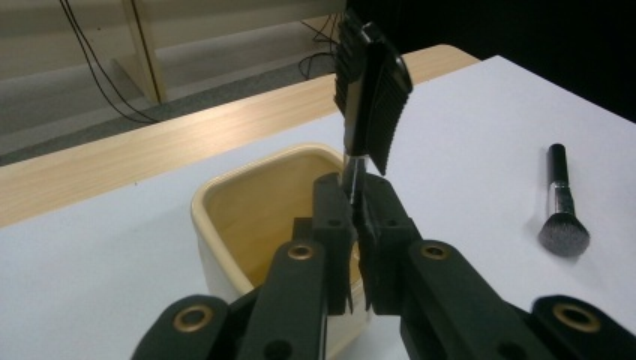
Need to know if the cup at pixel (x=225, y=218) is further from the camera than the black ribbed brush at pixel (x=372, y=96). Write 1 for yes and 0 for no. 1
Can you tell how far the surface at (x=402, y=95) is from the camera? Roughly 7.3 cm
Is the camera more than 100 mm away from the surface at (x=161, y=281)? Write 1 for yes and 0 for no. 1
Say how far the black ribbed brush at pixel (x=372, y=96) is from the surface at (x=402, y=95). Roughly 1.0 cm
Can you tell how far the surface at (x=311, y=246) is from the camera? Roughly 7.2 cm
